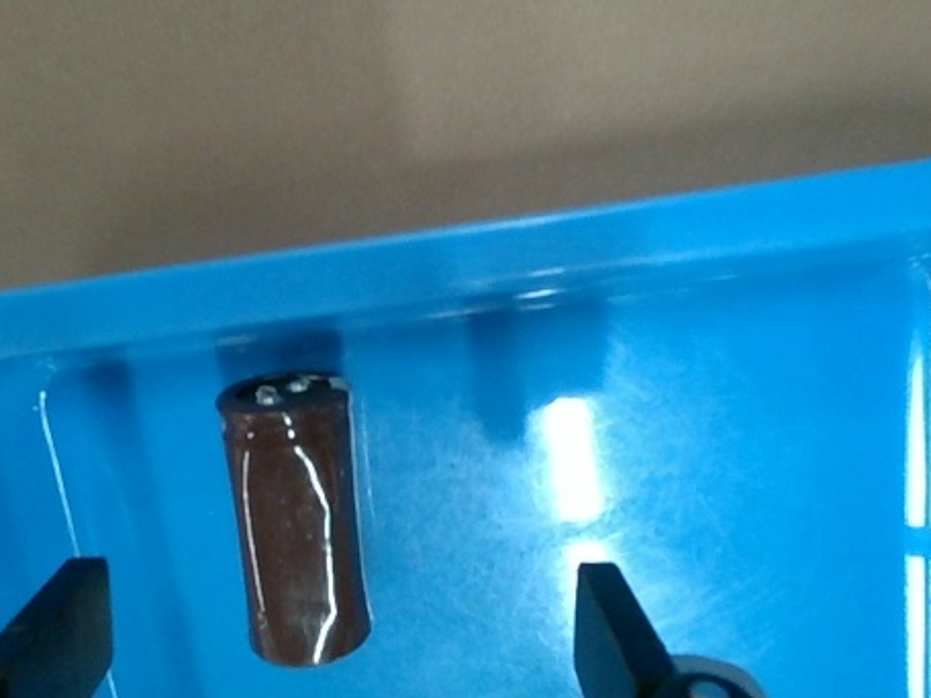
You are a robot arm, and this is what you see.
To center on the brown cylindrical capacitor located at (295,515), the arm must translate left.
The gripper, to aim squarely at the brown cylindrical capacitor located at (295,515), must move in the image up.
